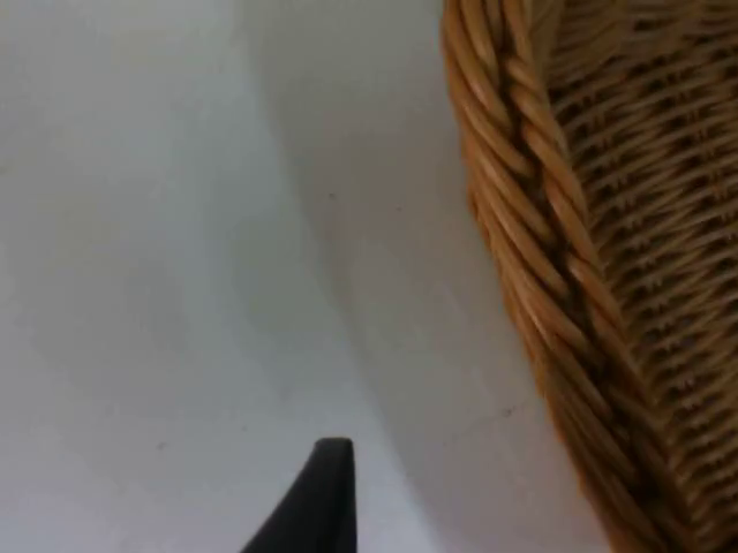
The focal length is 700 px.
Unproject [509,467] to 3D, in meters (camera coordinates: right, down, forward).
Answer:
(0.037, 0.049, 0.194)

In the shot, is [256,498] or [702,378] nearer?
[256,498]

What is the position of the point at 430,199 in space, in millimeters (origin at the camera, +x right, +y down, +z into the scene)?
(16, -24, 191)

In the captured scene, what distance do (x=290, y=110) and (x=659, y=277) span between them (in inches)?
4.46

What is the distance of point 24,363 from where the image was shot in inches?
6.42

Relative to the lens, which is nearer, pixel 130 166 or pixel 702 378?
pixel 130 166

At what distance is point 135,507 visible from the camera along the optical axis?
0.17 metres

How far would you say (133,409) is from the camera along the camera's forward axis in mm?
170

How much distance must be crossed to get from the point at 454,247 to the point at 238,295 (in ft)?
0.20

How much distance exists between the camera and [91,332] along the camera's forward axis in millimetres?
168

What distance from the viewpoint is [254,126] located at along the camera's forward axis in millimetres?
180

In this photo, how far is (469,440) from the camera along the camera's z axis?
192 millimetres

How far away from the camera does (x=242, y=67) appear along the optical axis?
18.0 cm

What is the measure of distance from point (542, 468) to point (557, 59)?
112mm

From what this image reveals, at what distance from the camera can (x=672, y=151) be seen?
20.4 centimetres

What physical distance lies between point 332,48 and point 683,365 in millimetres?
133

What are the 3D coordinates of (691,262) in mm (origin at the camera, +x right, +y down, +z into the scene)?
(91, -8, 205)

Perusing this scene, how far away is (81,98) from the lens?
170mm

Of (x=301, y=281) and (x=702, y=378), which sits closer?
(x=301, y=281)

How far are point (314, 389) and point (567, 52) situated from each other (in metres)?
0.11

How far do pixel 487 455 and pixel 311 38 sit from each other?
120mm
